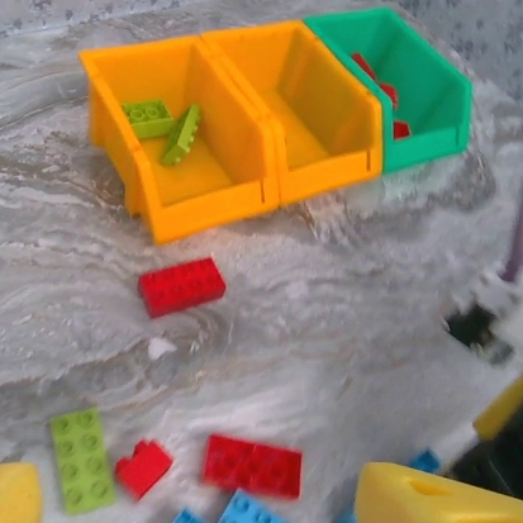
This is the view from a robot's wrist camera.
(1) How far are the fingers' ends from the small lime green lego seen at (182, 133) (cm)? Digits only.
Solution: 41.6
